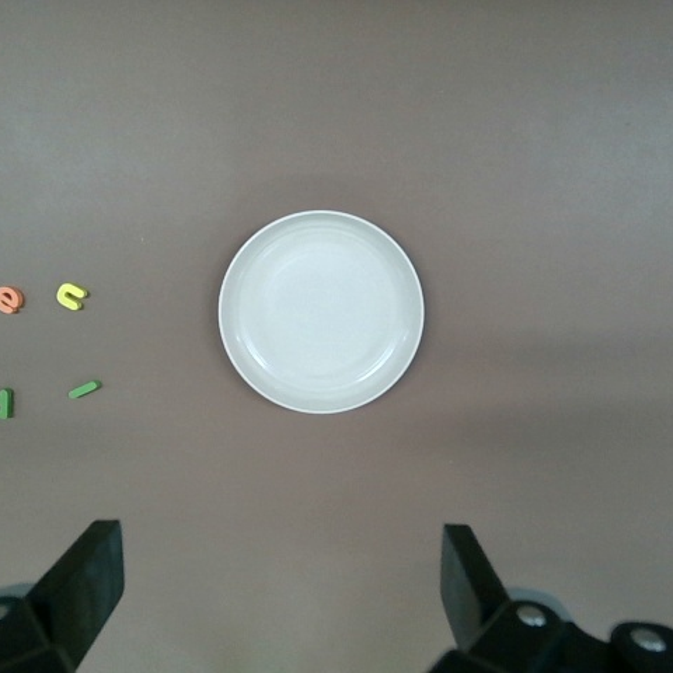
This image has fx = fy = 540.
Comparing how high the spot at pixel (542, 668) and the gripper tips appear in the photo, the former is lower.
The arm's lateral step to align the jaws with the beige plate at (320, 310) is 1.2 cm right.
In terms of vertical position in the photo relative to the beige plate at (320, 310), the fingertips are further down.
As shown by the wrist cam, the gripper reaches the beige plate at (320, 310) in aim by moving up.
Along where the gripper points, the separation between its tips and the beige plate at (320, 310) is 38.7 cm.
